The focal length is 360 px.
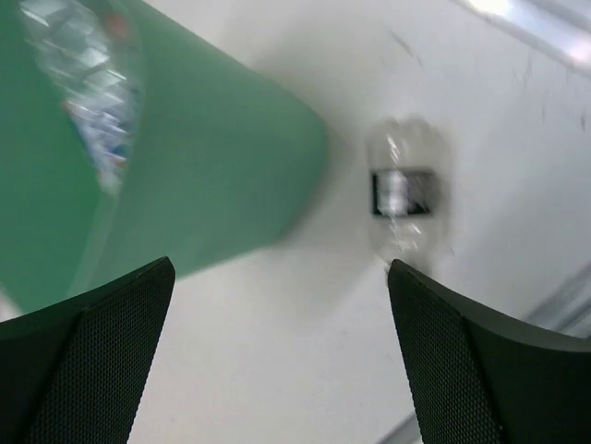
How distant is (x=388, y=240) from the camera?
0.321 meters

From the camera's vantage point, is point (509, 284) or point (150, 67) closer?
point (150, 67)

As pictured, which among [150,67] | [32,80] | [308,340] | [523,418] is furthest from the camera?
[308,340]

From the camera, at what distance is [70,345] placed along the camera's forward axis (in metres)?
0.085

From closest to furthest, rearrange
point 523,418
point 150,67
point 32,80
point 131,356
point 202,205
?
point 523,418 → point 131,356 → point 150,67 → point 202,205 → point 32,80

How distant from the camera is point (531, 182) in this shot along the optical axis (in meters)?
0.312

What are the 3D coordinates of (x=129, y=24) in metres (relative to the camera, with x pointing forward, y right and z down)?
(0.167, -0.077, -0.095)

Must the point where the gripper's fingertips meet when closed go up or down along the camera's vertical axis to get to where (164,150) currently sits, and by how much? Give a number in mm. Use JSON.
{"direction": "up", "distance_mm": 57}

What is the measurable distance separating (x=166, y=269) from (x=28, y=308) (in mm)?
159

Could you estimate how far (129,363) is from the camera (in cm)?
11.4

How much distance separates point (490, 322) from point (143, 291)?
0.105m

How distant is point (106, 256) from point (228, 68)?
14.2cm

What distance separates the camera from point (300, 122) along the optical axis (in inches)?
13.09

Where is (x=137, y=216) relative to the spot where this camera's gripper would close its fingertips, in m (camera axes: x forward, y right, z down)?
(0.048, -0.081, -0.022)

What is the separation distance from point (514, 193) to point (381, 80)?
0.542ft

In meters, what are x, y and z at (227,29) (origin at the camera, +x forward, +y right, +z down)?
(0.437, -0.083, -0.242)

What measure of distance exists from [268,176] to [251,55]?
206 mm

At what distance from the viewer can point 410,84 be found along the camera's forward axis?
349mm

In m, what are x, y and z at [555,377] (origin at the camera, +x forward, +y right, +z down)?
(0.052, 0.038, 0.022)

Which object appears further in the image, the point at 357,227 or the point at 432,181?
the point at 357,227

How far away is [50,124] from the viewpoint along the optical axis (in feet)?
1.070

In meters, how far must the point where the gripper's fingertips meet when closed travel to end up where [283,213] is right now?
0.224

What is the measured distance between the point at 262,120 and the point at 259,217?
0.095 metres

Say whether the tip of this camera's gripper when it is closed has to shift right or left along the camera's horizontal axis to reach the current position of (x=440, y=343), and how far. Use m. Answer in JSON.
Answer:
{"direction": "right", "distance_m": 0.045}

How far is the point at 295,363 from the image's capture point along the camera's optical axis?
437 millimetres

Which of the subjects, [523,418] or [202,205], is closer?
[523,418]

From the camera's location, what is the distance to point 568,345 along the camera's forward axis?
0.212 feet
